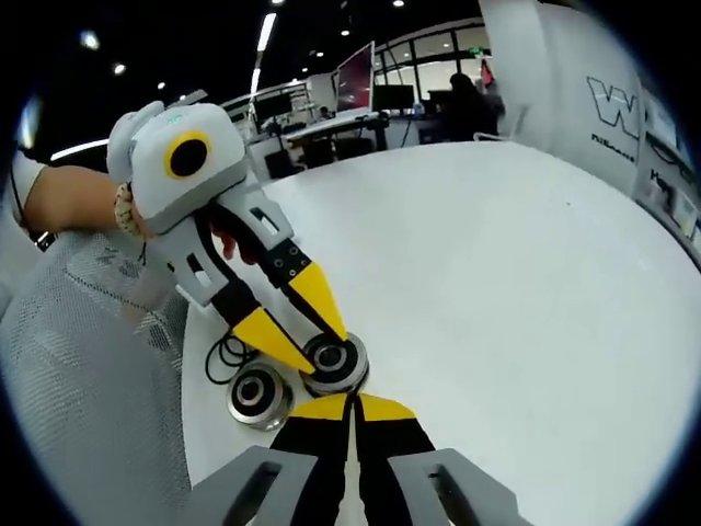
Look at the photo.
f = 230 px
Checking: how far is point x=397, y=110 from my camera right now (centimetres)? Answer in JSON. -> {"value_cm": 203.2}
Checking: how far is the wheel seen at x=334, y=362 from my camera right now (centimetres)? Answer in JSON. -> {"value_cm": 12.7}
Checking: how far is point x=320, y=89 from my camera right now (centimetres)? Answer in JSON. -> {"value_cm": 361.0}
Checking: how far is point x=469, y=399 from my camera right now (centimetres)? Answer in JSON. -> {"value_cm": 11.1}
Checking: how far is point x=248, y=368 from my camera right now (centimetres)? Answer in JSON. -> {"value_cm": 13.1}
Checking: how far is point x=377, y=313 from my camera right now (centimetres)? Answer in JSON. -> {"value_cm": 17.1}
